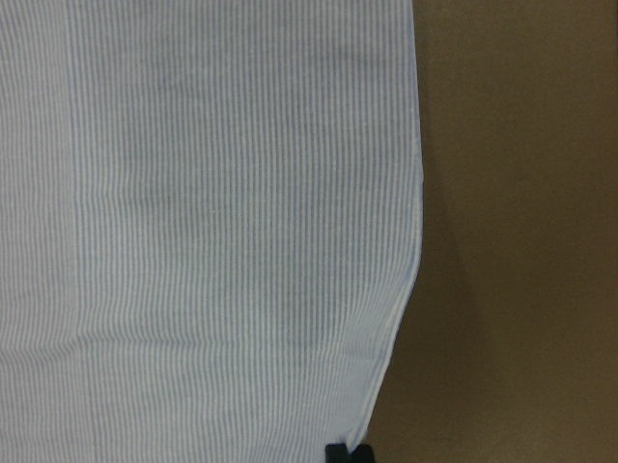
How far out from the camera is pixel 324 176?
19.3 cm

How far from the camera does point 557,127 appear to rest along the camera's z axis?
18.2 cm

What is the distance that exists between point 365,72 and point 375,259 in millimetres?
79

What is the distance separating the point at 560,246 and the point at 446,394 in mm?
79

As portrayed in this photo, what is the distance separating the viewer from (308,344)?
197 mm

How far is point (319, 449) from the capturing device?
195mm

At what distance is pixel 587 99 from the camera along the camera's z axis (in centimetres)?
18.0

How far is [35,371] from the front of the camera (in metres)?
0.212

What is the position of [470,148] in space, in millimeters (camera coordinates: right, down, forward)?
(67, -34, 186)

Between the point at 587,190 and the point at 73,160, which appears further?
the point at 73,160

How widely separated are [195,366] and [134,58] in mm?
141

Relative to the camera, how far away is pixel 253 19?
7.53 inches

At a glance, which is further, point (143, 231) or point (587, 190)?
point (143, 231)

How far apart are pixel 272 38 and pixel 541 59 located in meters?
0.111

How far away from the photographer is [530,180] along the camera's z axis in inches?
7.26

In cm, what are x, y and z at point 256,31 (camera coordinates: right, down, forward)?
(-2.3, -8.5, 19.2)

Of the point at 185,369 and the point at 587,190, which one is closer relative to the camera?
the point at 587,190

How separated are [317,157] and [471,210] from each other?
0.227 feet

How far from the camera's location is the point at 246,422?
20.2 cm

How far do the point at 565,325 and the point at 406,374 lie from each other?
69 mm

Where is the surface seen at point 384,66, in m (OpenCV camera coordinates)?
(0.031, -0.069, 0.186)
